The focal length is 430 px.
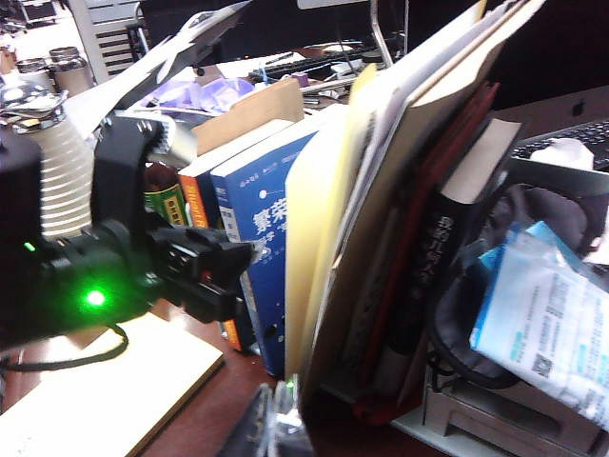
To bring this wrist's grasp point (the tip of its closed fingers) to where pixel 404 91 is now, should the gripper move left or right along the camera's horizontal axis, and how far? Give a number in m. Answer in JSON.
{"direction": "right", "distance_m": 0.051}

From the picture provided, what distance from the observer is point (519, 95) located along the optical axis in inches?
26.63

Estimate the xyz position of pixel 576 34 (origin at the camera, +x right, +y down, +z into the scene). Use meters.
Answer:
(0.412, -0.298, 0.670)

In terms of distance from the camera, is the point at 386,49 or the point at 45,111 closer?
the point at 45,111

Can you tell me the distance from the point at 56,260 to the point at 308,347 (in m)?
0.195

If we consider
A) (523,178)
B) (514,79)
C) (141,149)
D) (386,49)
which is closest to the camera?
(141,149)

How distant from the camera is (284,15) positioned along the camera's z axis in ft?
3.804

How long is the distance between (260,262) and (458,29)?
23.7 cm

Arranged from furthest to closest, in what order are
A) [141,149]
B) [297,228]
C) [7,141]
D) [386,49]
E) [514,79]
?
[386,49], [514,79], [297,228], [141,149], [7,141]

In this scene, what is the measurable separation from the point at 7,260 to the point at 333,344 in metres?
0.267

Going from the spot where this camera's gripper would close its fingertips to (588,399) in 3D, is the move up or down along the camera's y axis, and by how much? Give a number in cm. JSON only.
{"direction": "down", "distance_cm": 6.4}

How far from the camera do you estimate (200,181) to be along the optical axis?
14.25 inches

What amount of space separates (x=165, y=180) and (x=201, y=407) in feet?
1.012

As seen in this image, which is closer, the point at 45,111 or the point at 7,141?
the point at 7,141

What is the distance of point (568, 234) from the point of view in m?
0.342

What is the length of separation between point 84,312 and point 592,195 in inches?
15.79

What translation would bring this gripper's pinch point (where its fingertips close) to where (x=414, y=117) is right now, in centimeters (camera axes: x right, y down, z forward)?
(5.7, -8.8, 10.5)

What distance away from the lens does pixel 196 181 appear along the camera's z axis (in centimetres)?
36.0

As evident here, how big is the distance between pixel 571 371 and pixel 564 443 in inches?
3.63

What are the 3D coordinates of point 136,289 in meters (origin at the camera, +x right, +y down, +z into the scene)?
(-0.099, 0.036, 0.247)

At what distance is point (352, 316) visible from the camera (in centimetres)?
39.0

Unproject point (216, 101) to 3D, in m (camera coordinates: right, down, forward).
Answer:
(-0.217, -0.291, 1.005)

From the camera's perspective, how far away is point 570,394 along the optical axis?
0.828ft

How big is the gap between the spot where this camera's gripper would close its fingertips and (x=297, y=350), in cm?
27.7

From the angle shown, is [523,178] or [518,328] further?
[523,178]

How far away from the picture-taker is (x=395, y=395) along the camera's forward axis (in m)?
0.409

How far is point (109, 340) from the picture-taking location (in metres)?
0.495
